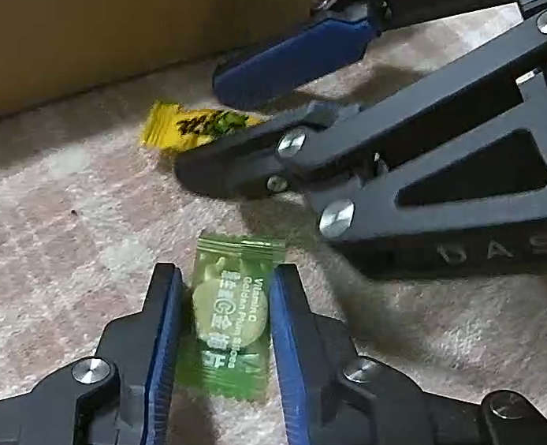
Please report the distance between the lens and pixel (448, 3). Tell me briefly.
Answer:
Depth: 0.123 metres.
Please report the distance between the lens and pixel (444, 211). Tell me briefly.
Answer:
Depth: 0.072 metres.
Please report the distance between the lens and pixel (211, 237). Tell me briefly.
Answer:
Depth: 0.136 metres.
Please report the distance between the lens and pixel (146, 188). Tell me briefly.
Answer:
Depth: 0.143 metres.
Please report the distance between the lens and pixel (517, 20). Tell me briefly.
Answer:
Depth: 0.235 metres.
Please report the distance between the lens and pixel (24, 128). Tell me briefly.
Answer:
Depth: 0.145 metres.
